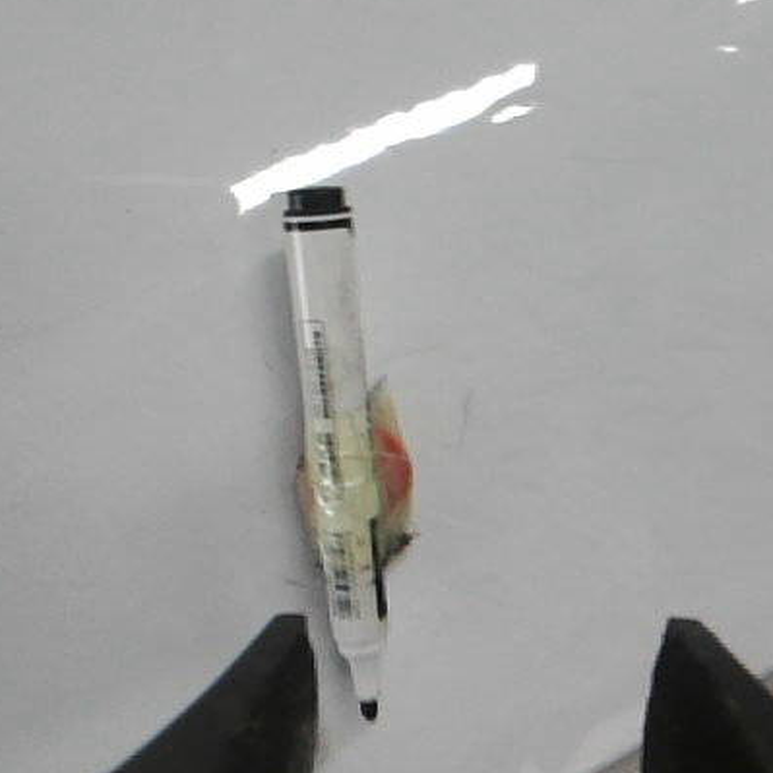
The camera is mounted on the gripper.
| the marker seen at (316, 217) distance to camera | 21 cm. |
